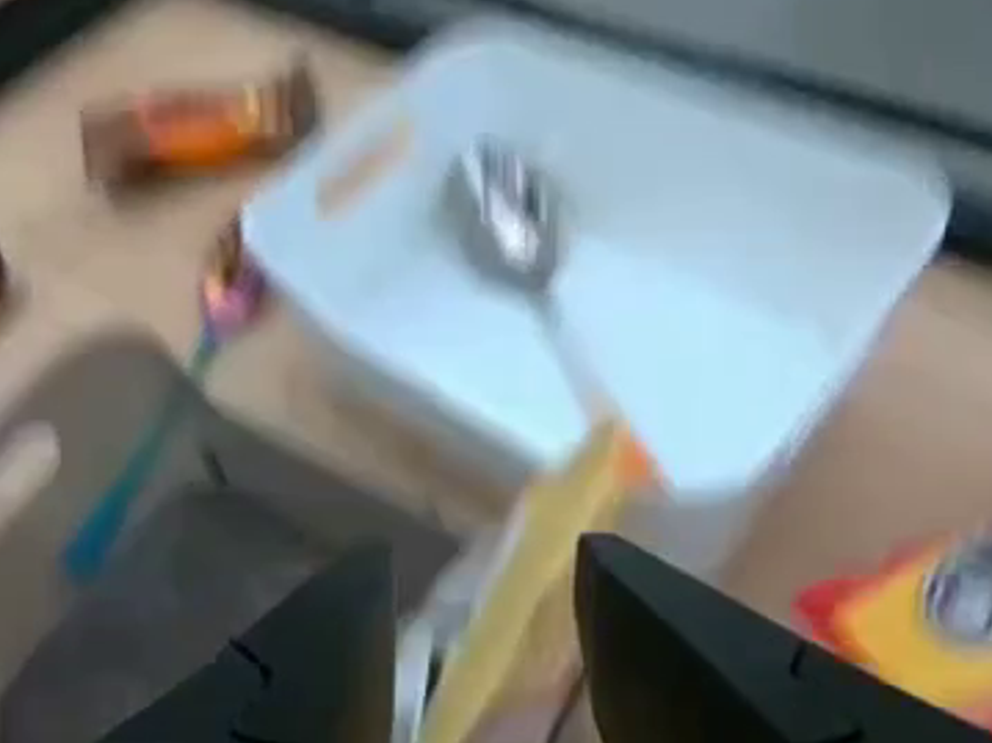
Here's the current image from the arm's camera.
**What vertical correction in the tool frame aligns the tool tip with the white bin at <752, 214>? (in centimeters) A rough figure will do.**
1 centimetre up

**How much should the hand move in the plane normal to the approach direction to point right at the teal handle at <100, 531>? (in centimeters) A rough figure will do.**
left 12 centimetres, down 11 centimetres

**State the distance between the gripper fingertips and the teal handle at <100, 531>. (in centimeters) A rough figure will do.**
26 centimetres

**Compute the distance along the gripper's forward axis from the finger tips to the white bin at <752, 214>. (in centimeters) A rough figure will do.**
23 centimetres

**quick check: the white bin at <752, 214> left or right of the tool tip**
right

